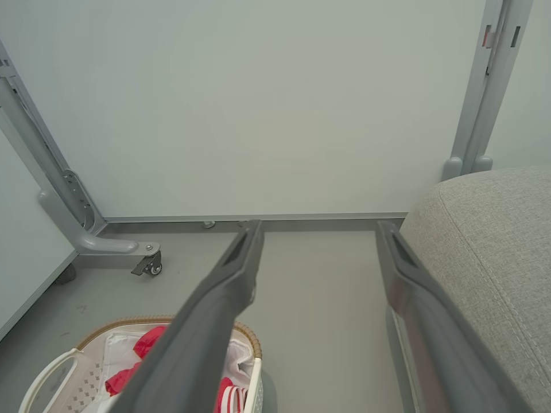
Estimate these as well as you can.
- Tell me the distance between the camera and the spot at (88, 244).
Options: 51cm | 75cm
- 75cm
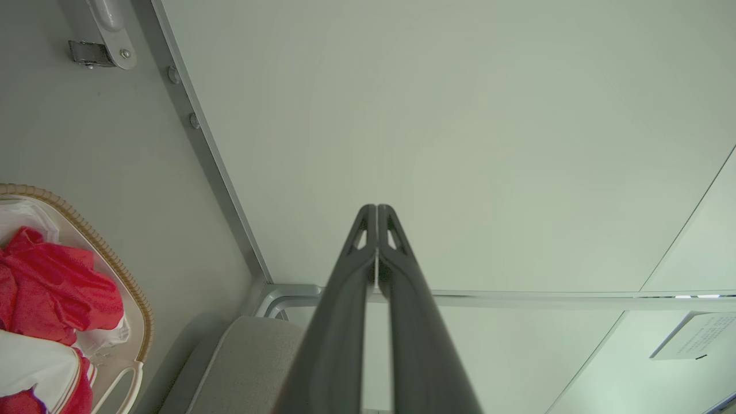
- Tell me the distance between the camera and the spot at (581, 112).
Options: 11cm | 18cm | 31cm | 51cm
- 51cm
